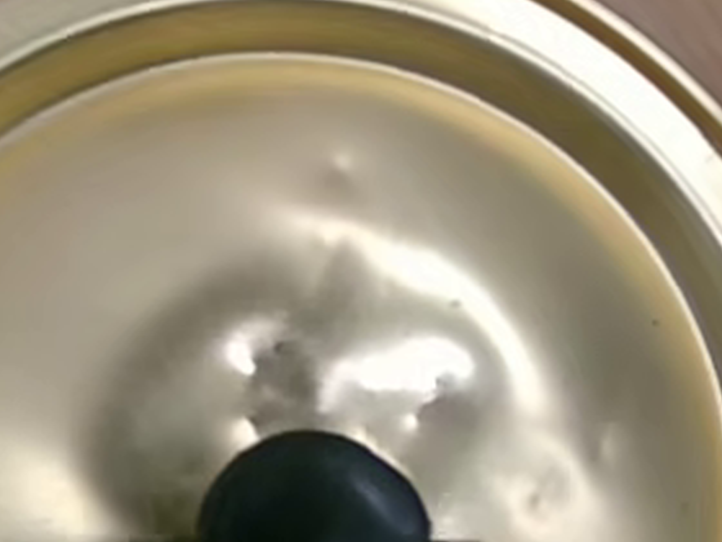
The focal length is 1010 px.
Report the depth value at the lid at pixel (553, 225). Give it in mm.
Relative to the camera, the lid at pixel (553, 225) sits at a depth of 146 mm.

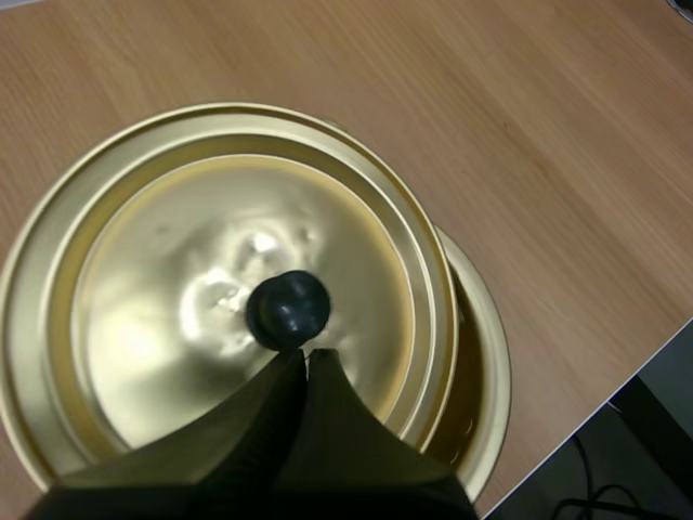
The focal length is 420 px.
Report the depth value at the spot at (120, 24). Give it in mm.
Relative to the camera, the spot at (120, 24) sits at a depth of 324 mm.

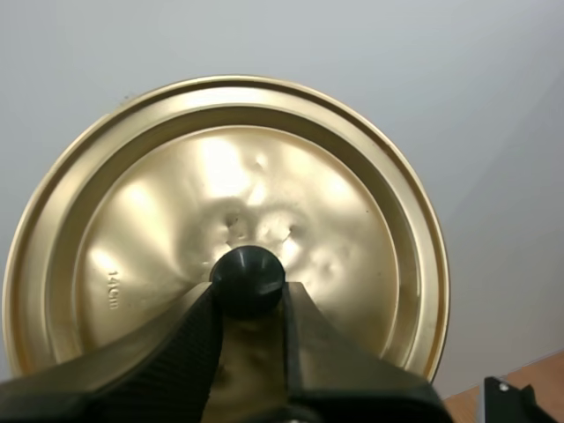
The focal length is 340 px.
Report the depth value at the spot at (414, 125). Give it in mm.
Relative to the camera, the spot at (414, 125) sits at a depth of 488 mm.

